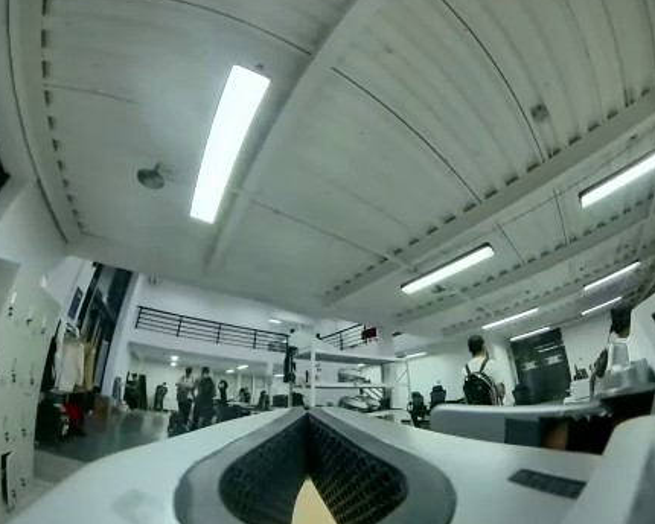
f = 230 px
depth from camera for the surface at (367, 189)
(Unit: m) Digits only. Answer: 1.9
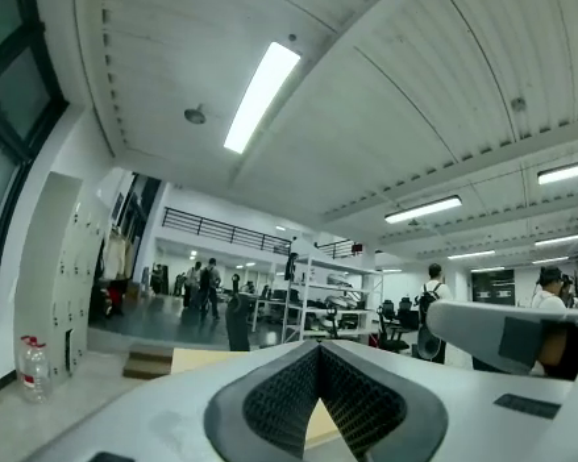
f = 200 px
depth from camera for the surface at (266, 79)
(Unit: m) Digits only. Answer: 1.1
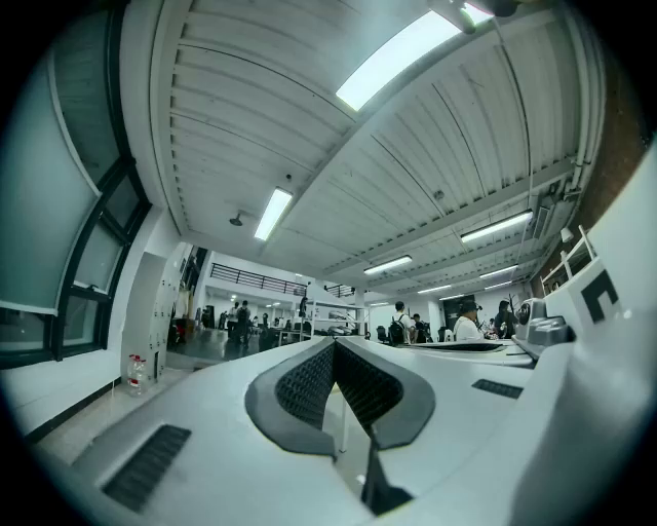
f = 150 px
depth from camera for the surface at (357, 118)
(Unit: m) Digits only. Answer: 1.0
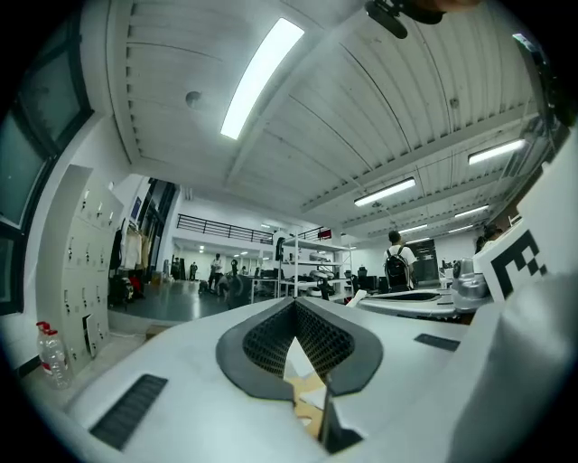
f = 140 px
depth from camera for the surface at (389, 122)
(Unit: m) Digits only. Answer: 1.2
